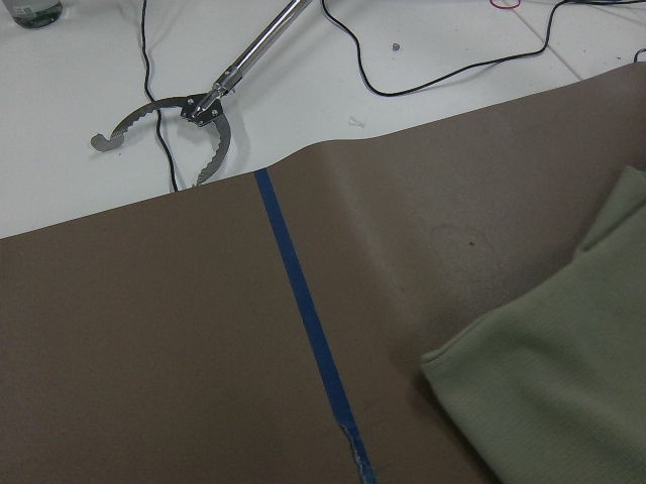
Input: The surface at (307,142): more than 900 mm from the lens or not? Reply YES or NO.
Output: NO.
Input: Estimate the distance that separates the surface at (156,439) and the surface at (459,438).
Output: Around 168 mm.
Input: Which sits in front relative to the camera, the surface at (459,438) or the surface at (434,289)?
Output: The surface at (459,438), I think.
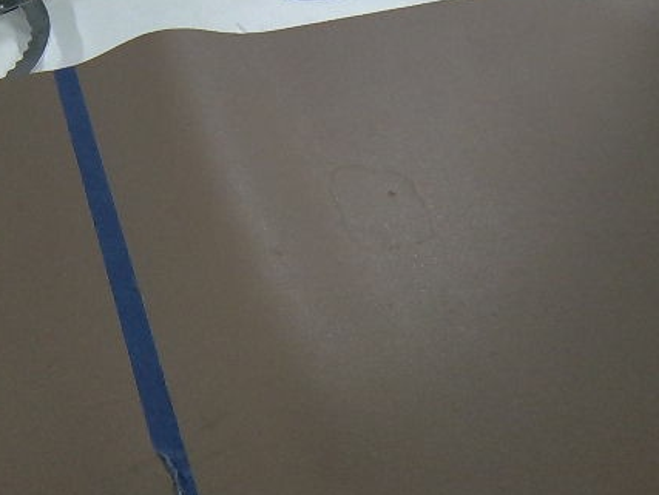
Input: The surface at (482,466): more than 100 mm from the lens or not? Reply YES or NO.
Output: YES.
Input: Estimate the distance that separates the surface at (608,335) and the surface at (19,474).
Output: Around 228 mm.
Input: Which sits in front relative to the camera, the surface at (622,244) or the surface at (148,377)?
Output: The surface at (148,377), I think.
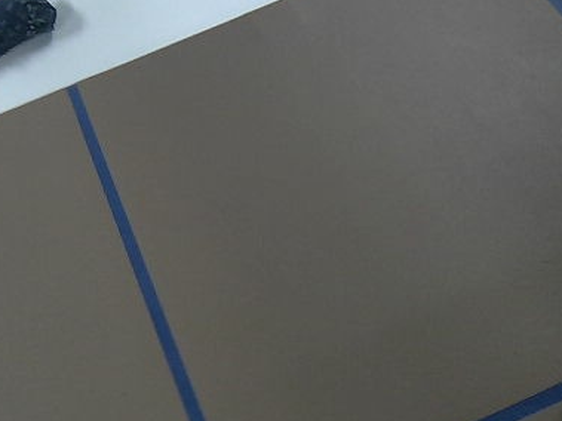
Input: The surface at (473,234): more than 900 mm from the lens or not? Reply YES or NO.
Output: NO.
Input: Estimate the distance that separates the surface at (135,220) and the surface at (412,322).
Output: Around 220 mm.
